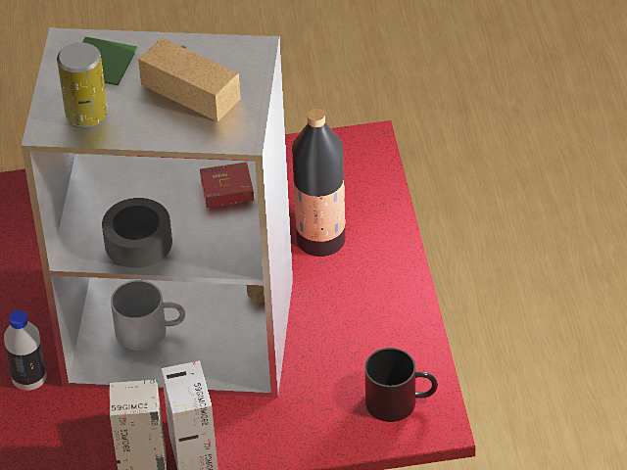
The real-world distance between the bottle at pixel (318, 187) and point (119, 290) is approximately 39cm.
The real-world distance between the box at pixel (137, 425) and the mug at pixel (393, 384) is approximately 49cm.
The real-world distance between point (143, 409) and point (393, 250) is approximately 68cm.
